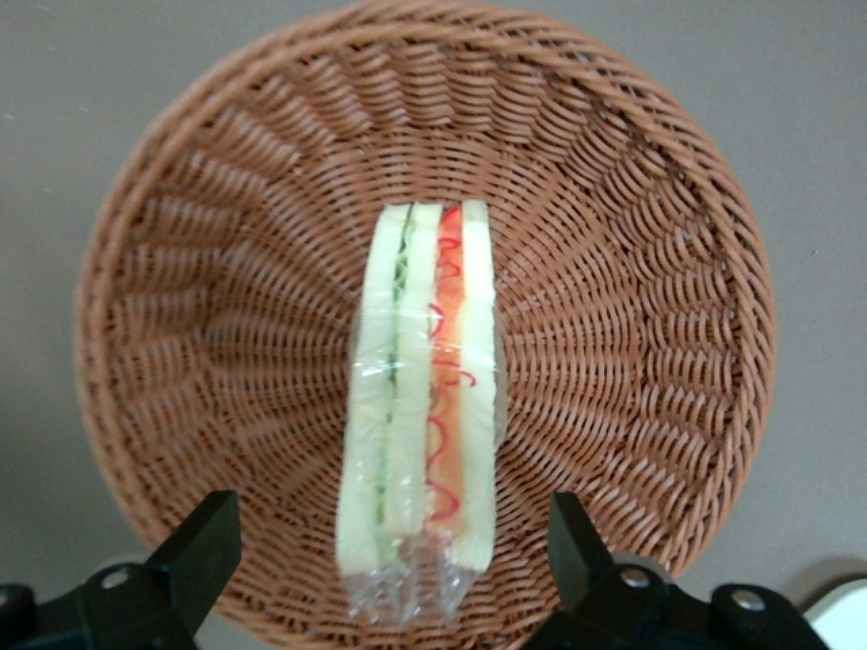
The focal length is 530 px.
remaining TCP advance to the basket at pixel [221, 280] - 104 mm.
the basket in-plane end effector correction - Left by 93 mm and up by 61 mm.
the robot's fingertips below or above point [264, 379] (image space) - Below.
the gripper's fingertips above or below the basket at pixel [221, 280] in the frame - Below.
